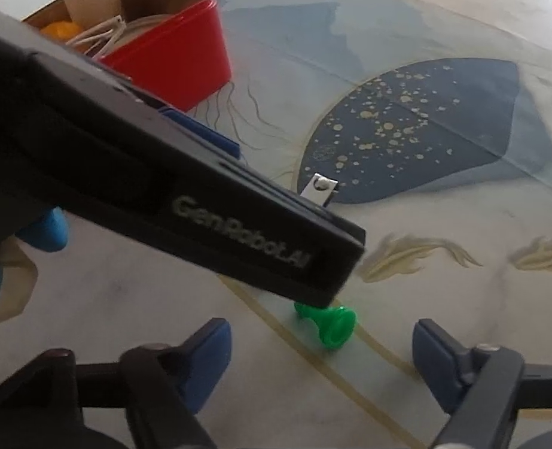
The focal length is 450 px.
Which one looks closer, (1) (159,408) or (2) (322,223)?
(1) (159,408)

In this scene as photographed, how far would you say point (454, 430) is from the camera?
0.198 ft

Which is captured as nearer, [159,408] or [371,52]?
[159,408]

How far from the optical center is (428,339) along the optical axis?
11.3 centimetres

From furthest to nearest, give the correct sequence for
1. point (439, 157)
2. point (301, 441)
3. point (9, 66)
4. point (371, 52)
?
point (371, 52)
point (439, 157)
point (301, 441)
point (9, 66)

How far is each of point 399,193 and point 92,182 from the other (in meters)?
0.164

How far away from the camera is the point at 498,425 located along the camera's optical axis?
0.061m

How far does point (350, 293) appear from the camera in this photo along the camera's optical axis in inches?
7.09

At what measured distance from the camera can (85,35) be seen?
0.864 ft

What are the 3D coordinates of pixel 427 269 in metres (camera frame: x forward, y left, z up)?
(0.181, -0.064, -0.019)

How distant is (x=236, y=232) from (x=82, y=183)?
33 mm

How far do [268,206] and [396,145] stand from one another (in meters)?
0.159

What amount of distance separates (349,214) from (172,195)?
0.135 meters

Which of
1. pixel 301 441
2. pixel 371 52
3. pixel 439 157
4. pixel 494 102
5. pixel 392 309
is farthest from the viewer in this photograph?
pixel 371 52

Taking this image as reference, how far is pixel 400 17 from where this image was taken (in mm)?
328

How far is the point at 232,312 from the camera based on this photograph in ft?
0.599

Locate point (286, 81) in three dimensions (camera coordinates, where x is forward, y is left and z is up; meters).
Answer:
(0.285, -0.005, 0.094)

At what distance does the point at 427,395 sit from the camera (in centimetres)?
14.7

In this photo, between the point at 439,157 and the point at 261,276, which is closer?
the point at 261,276

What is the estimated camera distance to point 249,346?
0.564 ft

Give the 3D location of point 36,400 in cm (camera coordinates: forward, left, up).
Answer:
(7.6, 5.0, -3.5)

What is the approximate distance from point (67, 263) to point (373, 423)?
0.166m

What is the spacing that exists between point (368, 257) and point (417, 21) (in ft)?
0.762
